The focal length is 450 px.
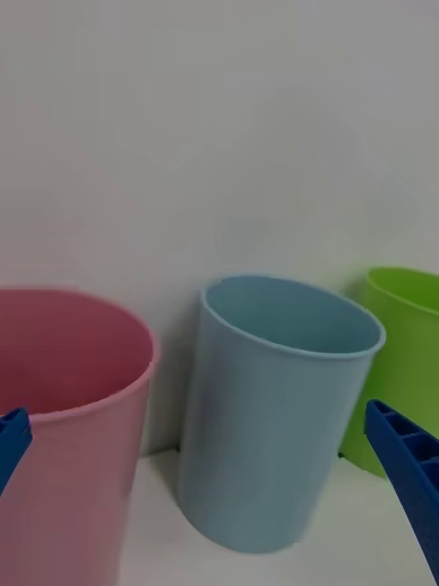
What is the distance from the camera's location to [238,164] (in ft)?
1.374

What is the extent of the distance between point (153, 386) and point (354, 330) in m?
0.215

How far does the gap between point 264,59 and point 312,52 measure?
0.184ft

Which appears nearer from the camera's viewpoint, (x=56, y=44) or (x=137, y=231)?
(x=56, y=44)

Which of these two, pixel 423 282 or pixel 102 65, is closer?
pixel 102 65

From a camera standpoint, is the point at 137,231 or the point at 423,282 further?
the point at 423,282

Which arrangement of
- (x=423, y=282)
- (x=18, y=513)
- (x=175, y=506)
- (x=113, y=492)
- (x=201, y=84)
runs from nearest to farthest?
(x=18, y=513) < (x=113, y=492) < (x=201, y=84) < (x=175, y=506) < (x=423, y=282)

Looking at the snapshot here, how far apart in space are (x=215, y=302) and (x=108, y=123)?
0.191 m

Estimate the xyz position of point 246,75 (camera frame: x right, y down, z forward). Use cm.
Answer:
(2.3, -19.0, 38.6)

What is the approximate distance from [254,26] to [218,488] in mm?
402

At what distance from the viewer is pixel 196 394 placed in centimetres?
40.7

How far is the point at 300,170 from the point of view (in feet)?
1.516

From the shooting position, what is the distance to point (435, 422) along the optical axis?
515 mm

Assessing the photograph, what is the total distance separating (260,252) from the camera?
0.479 meters

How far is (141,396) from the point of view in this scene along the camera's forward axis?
270 mm

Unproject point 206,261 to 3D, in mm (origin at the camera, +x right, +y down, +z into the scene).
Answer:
(-13, -31, 446)

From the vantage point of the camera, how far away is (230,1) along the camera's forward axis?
0.352m

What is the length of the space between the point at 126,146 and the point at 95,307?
0.132 meters

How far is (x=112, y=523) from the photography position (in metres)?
0.300

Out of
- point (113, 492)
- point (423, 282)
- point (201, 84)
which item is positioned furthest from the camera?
point (423, 282)

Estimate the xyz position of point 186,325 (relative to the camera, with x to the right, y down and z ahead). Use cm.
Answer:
(-3.5, 3.4, 46.5)

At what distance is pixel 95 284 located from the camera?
39.2 centimetres

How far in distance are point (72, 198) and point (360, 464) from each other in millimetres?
454
